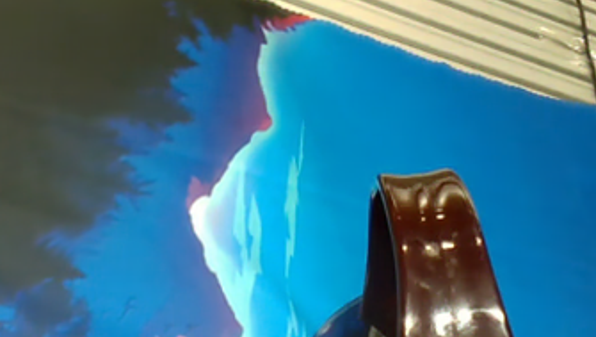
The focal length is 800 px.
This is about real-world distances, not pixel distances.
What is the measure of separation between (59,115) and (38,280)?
15.4 cm

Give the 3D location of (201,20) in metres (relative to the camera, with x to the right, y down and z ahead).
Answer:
(-0.093, -0.143, 0.795)

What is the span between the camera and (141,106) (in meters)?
0.708

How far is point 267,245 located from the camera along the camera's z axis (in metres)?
0.673

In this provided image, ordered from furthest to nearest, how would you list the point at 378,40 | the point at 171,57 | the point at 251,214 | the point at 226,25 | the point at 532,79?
the point at 532,79
the point at 378,40
the point at 226,25
the point at 171,57
the point at 251,214

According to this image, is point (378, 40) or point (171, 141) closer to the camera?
point (171, 141)

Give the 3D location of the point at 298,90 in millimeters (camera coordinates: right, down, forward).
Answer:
(0, -76, 791)

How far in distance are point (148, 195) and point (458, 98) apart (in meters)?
0.380

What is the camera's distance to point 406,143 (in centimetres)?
80.6

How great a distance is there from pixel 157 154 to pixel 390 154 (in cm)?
23.4

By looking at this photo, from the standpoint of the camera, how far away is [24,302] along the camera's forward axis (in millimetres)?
567

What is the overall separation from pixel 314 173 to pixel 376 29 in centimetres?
23.0

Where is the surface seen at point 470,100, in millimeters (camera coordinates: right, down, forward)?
(189, -74, 881)

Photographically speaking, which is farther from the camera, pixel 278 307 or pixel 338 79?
pixel 338 79

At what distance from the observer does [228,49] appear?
2.584ft

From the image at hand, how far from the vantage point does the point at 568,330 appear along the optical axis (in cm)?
74.4

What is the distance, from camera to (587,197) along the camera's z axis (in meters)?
0.862

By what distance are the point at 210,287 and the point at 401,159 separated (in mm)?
255

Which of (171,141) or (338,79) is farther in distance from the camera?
(338,79)

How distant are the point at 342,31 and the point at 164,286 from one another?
37.5cm

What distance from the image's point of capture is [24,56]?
0.691 meters

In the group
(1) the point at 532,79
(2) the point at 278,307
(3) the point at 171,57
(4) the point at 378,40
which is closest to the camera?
(2) the point at 278,307

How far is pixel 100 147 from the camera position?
2.188ft
